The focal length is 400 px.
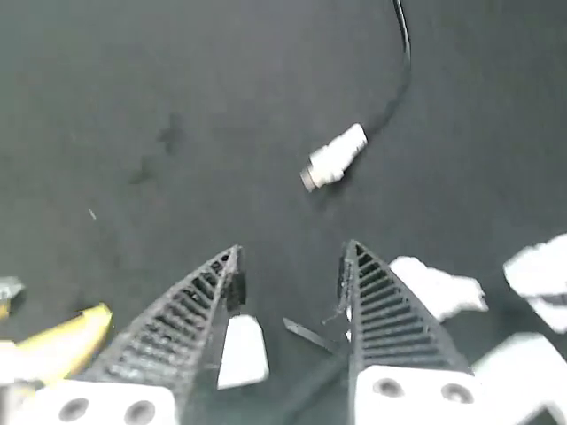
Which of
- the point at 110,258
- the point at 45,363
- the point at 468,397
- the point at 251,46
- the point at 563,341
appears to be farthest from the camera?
the point at 251,46

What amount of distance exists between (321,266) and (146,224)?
12.5 centimetres

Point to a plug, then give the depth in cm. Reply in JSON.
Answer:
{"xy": [334, 158], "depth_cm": 27.2}

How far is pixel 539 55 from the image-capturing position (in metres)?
0.283

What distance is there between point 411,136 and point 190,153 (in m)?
0.158

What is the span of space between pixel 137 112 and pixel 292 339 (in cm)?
20.9

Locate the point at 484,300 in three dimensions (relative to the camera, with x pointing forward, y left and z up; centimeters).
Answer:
(23.5, -11.9, -5.5)

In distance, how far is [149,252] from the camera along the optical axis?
0.275m

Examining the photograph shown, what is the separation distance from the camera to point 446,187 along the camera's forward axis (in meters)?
0.261

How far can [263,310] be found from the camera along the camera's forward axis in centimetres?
25.0

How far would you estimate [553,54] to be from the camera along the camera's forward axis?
0.925 ft

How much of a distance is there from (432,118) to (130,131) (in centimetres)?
22.4

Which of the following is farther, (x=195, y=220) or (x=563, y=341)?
(x=195, y=220)

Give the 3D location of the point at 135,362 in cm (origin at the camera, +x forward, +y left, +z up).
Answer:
(8.4, 3.0, -3.3)

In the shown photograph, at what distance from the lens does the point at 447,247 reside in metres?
0.248

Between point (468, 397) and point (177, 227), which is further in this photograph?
point (177, 227)

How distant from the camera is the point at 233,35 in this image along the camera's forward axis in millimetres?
329

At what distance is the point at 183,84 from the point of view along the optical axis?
0.320 metres
